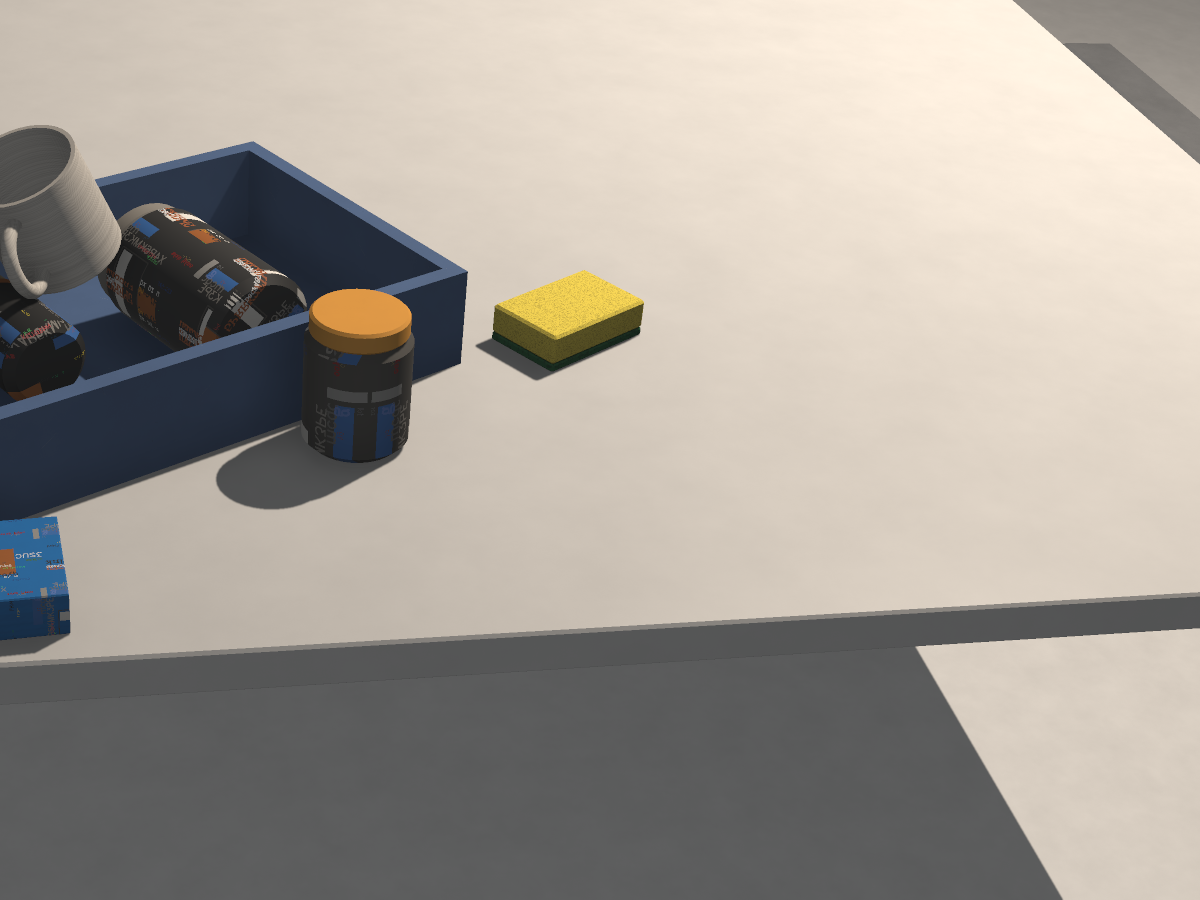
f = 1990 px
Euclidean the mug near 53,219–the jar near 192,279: 0.10 m
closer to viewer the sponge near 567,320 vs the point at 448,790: the sponge near 567,320
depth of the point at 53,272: 1.34 m
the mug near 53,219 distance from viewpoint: 1.31 m
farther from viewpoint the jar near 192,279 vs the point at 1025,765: the point at 1025,765
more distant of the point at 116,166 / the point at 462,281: the point at 116,166
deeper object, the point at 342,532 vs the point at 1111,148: the point at 1111,148
